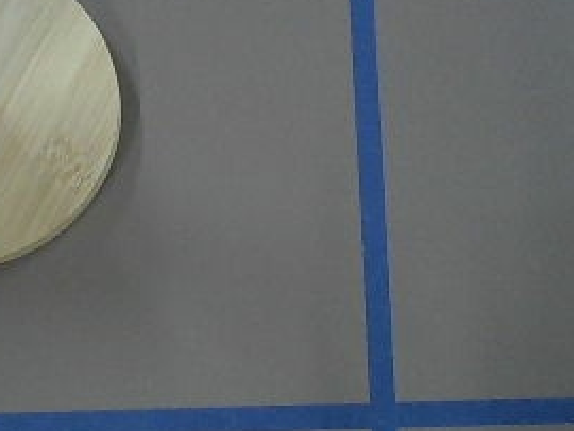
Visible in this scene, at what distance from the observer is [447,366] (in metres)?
0.38

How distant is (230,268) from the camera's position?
1.280 feet

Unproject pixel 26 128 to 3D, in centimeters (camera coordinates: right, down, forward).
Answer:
(-10.3, -3.4, 39.2)

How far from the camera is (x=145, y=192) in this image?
0.40 m

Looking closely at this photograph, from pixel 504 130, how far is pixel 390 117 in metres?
0.05

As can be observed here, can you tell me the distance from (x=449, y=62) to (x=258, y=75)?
0.257 ft

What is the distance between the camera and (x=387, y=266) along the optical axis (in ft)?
1.29

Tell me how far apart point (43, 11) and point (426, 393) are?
0.21 m

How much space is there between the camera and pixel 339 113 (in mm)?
409

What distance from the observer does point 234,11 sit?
417 mm

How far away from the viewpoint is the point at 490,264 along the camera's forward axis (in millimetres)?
396

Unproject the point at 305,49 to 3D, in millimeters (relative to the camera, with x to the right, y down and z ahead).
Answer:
(7, -67, 415)

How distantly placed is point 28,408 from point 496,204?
0.20 m

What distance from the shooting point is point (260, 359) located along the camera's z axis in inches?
15.01

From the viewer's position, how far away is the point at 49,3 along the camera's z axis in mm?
402

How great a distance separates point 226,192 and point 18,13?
109 mm

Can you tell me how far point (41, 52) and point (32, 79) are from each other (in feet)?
0.04

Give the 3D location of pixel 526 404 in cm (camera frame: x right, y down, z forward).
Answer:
(9.3, 7.3, 38.2)
